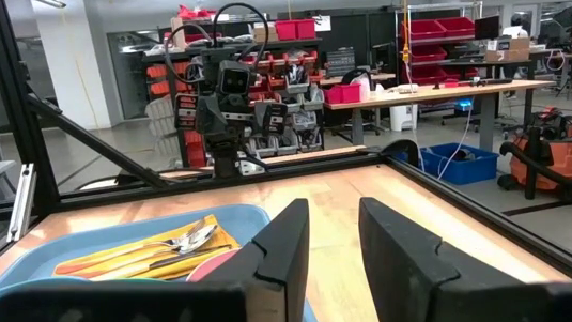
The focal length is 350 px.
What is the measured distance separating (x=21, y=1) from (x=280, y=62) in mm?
4650

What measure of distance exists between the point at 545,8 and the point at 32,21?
23.803ft

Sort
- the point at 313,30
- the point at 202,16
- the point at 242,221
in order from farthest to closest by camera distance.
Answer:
the point at 202,16, the point at 313,30, the point at 242,221

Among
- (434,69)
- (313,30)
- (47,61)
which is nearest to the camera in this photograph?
(313,30)

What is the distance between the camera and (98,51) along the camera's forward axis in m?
5.047

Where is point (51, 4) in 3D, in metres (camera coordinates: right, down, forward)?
(-3.047, -2.035, 4.518)

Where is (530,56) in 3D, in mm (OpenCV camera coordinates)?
(2430, -1039, 3282)

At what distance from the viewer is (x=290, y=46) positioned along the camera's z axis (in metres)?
2.172

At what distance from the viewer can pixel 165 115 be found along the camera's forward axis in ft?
8.545

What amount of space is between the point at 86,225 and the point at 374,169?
568mm

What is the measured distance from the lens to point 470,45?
4080 mm

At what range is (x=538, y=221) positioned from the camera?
1967mm

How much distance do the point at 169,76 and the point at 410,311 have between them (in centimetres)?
265.1

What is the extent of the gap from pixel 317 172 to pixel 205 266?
0.494 m

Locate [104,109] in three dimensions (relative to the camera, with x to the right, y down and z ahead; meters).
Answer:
(-2.709, -0.769, 5.216)

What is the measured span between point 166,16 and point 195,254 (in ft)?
17.575

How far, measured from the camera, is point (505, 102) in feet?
14.128

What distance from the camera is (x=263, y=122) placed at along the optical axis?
0.582 meters

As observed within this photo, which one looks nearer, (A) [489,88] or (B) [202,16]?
(A) [489,88]

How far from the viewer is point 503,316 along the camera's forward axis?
4.2 centimetres

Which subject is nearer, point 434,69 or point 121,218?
point 121,218

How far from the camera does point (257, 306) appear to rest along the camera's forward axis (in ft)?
0.125

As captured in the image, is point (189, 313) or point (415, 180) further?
point (415, 180)
